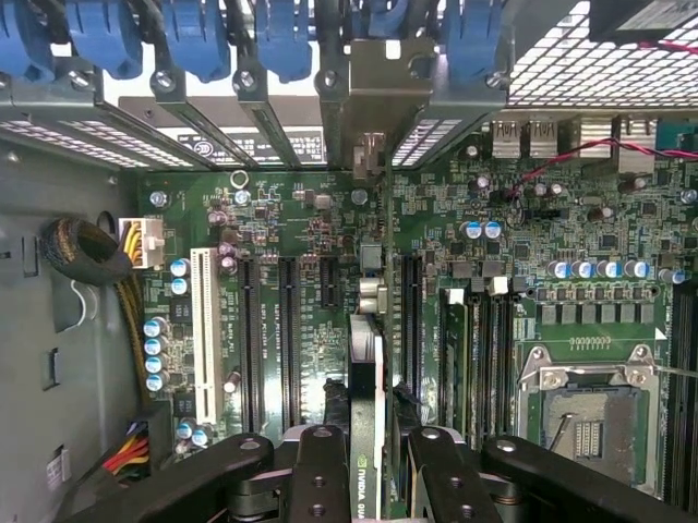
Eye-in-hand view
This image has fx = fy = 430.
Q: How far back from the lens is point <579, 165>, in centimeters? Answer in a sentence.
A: The estimated depth of point <579, 165> from the camera is 20.7 cm.
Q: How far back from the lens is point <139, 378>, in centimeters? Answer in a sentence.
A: The estimated depth of point <139, 378> from the camera is 21.7 cm.
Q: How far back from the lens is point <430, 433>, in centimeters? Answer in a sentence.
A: The estimated depth of point <430, 433> from the camera is 10.7 cm.
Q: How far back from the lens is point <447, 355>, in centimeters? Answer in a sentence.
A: The estimated depth of point <447, 355> from the camera is 22.1 cm.
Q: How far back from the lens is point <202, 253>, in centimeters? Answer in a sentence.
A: The estimated depth of point <202, 253> from the camera is 20.4 cm.
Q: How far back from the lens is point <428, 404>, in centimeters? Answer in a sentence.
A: The estimated depth of point <428, 404> from the camera is 22.2 cm.
